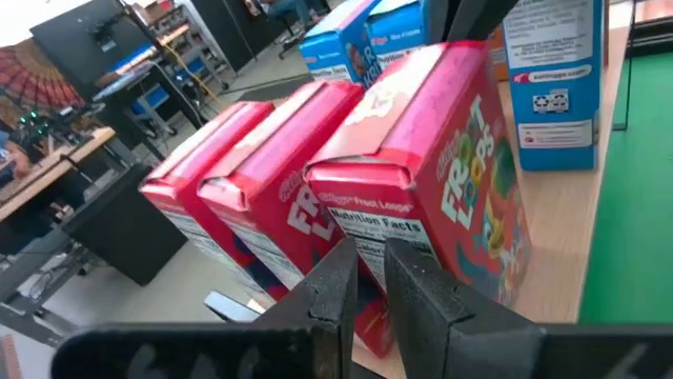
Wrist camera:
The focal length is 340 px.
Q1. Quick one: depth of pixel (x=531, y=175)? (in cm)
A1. 22.1

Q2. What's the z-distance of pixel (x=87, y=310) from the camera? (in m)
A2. 2.322

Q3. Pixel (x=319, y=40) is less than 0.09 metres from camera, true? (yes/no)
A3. No

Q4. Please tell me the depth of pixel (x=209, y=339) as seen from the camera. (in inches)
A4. 1.4

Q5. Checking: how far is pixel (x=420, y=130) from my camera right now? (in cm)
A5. 9.4

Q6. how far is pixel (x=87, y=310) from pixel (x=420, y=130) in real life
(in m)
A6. 2.956

